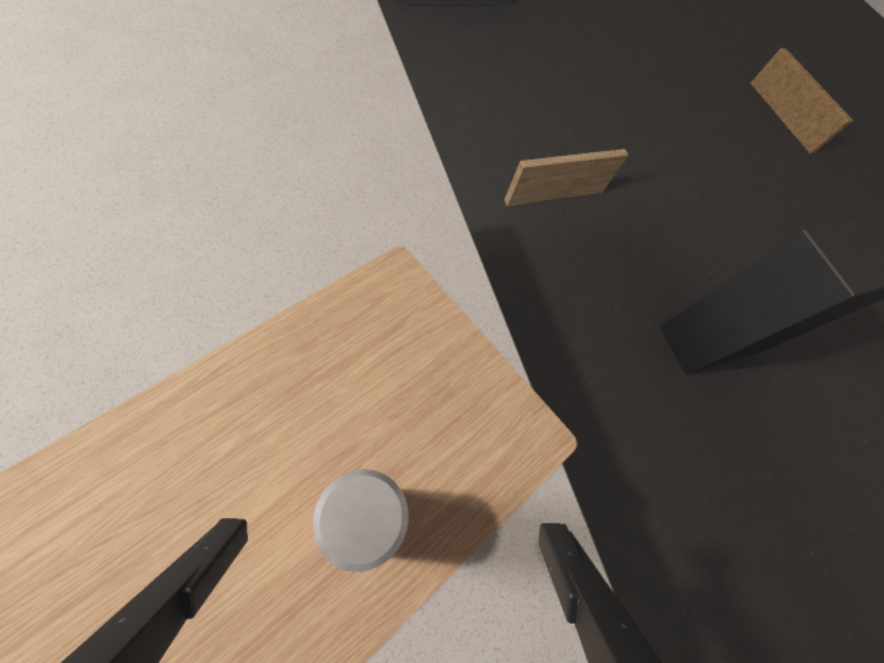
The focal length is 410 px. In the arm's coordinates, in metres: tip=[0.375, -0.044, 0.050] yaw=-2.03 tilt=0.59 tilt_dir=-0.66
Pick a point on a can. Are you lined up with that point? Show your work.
Can: pixel (360, 521)
Spot straight below the gripper: (382, 526)
Error right in the image ≈ -0.013 m
Error up in the image ≈ 0.003 m
Image right, in the arm's axes = (cos(yaw), sin(yaw)) = (cos(-2.03), sin(-2.03)) = (-0.443, -0.896)
Image up, in the arm's axes = (-sin(yaw), cos(yaw)) = (0.896, -0.443)
Move = error right × image right + error up × image up = -0.013 × (-0.443, -0.896) + 0.003 × (0.896, -0.443) = (0.008, 0.010) m
Goal = tip + move = (0.375, -0.044) + (0.008, 0.010) = (0.383, -0.034) m
Distance to move = √(0.008² + 0.010²) = 0.013 m
Lined up (within 0.02 m)? 0.013 < 0.02, so yes
